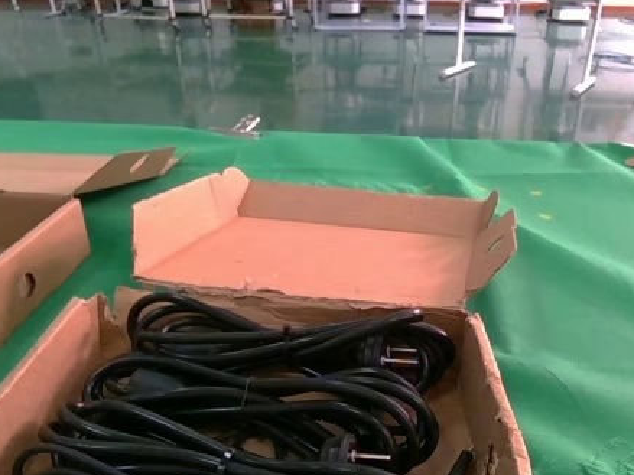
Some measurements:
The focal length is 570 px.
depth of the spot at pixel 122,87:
342 cm.
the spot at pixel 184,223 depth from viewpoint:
50 cm.
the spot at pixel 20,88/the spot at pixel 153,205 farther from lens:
The spot at pixel 20,88.
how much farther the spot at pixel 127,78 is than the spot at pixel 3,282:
313 cm.
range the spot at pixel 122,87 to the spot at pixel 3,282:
326 cm.
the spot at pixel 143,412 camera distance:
31 cm.
